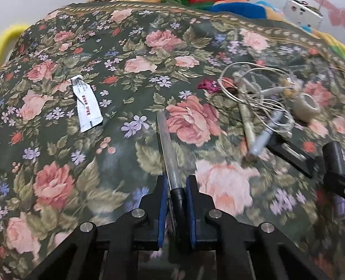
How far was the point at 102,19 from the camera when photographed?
0.28 metres

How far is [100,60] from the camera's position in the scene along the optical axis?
0.23 meters

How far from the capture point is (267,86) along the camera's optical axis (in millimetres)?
203

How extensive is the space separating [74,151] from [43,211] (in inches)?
2.63

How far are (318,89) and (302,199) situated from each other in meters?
0.19

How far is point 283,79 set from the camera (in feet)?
0.66

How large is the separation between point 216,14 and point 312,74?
8.32 inches

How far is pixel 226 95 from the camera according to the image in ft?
0.61

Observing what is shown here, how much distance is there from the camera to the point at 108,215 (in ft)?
0.37

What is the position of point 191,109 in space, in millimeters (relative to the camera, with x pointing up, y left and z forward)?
(31, -19, 172)

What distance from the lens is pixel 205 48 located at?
23.4cm

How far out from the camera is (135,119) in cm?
16.4

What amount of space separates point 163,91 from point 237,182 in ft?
0.41

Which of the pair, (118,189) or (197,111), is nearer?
(118,189)

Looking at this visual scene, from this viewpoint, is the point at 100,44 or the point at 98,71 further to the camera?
the point at 100,44

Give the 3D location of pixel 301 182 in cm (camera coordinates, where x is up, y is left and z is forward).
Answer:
(-4.3, -12.9, 12.9)

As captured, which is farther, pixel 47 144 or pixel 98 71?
pixel 98 71

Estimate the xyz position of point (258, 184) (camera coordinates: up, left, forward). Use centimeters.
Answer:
(-3.9, -7.4, 13.0)

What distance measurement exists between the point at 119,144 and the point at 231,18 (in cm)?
30.1

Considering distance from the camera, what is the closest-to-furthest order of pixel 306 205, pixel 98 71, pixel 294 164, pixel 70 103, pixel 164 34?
1. pixel 306 205
2. pixel 294 164
3. pixel 70 103
4. pixel 98 71
5. pixel 164 34

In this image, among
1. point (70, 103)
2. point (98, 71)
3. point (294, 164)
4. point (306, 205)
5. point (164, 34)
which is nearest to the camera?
point (306, 205)

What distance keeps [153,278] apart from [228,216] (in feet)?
0.25

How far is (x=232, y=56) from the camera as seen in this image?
225 mm
